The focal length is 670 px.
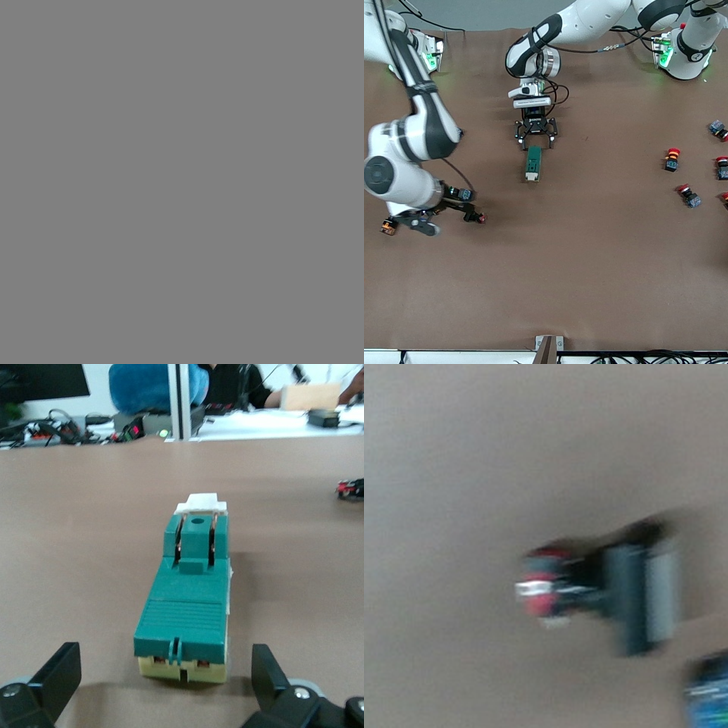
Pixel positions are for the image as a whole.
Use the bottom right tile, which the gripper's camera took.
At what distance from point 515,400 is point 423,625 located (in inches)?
4.54

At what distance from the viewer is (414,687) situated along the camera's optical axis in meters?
0.342

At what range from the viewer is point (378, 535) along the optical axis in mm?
320

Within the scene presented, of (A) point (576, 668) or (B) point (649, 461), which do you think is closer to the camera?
(B) point (649, 461)

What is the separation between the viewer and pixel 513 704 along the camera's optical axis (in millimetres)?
332

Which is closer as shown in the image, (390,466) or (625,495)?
(625,495)

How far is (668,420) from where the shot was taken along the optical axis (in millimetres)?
269

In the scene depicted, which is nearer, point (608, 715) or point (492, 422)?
point (492, 422)

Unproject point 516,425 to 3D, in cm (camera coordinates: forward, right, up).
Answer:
(28.7, -1.1, 5.1)

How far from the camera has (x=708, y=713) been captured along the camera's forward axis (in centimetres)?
27.9

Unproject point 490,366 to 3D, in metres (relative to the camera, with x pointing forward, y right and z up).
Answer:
(0.281, -0.022, 0.074)

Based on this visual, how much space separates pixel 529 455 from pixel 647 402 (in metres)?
0.056

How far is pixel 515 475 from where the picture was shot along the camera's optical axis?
0.964 feet

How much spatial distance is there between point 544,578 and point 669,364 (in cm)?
10.3

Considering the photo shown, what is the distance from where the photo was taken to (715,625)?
11.54 inches

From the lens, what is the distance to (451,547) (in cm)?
31.3

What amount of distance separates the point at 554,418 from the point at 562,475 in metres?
0.024

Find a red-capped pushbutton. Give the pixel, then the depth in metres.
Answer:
(597, 587), 0.278 metres
